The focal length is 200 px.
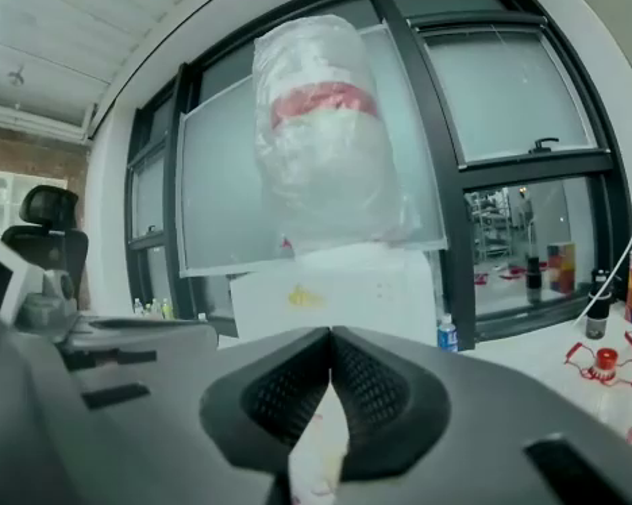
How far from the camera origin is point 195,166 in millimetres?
1245

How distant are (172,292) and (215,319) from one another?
37.0 centimetres

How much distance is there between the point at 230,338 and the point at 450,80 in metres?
1.80

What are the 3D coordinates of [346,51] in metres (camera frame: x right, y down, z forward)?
(0.051, -0.363, 0.266)

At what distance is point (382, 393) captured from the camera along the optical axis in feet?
0.22

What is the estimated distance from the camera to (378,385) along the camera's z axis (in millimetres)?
70

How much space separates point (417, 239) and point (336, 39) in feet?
2.39

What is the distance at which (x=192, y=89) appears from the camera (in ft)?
4.26

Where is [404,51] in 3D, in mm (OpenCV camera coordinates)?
(394, -896, 613)

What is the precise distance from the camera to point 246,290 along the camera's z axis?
0.995 ft

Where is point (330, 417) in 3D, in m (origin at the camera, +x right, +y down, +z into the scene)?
(0.021, 0.286, 0.306)

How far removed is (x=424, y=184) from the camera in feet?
2.41

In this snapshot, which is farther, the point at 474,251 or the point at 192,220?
the point at 192,220

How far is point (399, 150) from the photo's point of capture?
755 millimetres

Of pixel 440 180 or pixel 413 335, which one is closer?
pixel 413 335

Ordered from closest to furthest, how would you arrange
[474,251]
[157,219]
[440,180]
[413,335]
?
[413,335] → [440,180] → [474,251] → [157,219]

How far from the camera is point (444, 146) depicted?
0.63 m

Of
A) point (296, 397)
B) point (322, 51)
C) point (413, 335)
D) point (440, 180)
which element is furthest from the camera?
point (440, 180)

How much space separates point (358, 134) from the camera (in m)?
0.27

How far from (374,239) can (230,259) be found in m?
1.04

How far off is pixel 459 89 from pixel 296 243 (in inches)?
39.54

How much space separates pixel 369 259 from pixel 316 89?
0.27 metres

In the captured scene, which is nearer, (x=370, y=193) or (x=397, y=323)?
(x=397, y=323)
